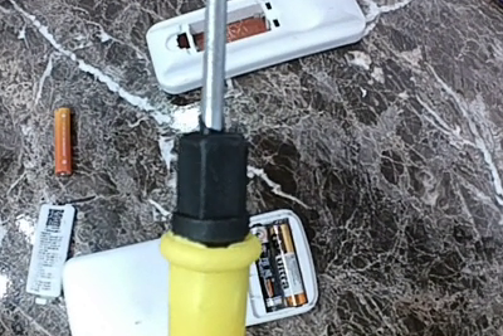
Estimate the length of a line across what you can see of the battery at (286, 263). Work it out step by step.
True size ≈ 4.4 cm
Edges: (277, 223), (297, 306)
Size in pixels = √((297 − 277)² + (306 − 223)²) = 85 px
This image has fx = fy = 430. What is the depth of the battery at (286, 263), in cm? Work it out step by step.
Distance = focal length × true size ÷ size in pixels = 430 × 4.4 ÷ 85 = 22.3 cm
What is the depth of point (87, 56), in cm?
27.7
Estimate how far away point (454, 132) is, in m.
0.226
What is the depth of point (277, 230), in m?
0.217
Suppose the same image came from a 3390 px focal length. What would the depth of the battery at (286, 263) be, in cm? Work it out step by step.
Distance = focal length × true size ÷ size in pixels = 3390 × 4.4 ÷ 85 = 175.5 cm
